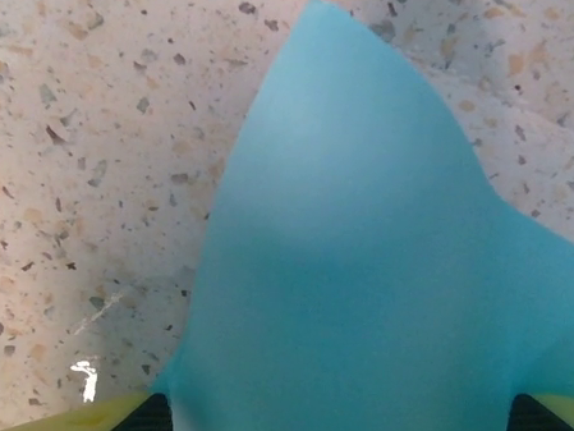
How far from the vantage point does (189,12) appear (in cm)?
8.7

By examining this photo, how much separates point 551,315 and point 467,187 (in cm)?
2.8

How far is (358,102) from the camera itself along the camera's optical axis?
8.5 cm

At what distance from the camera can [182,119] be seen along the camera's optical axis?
0.089 metres

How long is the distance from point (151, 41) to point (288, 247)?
0.042 meters

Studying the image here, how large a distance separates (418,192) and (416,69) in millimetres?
21

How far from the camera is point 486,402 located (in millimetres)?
88

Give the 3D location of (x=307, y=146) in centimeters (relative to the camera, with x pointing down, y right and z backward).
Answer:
(-1.2, 0.4, -8.6)

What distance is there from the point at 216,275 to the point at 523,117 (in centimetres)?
6.0

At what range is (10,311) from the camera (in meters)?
0.096

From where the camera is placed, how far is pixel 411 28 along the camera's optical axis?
83 mm

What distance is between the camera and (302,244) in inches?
3.47

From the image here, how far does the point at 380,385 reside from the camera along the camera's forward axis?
9.0cm

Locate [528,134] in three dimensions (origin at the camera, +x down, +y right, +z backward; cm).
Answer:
(-1.4, 4.1, -8.2)

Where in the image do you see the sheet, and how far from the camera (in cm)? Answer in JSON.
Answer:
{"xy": [370, 266], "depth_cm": 8.7}
